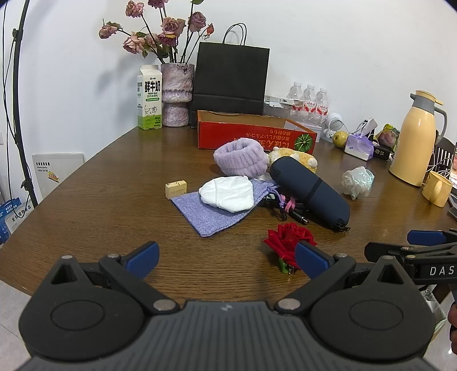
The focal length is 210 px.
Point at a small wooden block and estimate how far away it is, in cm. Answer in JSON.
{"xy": [175, 189], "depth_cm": 30.4}
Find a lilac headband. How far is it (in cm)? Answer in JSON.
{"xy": [239, 158], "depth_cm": 34.5}
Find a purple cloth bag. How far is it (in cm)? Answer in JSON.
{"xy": [211, 214], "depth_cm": 28.2}
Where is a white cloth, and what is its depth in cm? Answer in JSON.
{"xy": [228, 193], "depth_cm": 29.5}
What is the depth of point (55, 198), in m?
0.27
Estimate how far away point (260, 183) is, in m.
0.32
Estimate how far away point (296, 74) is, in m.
0.77
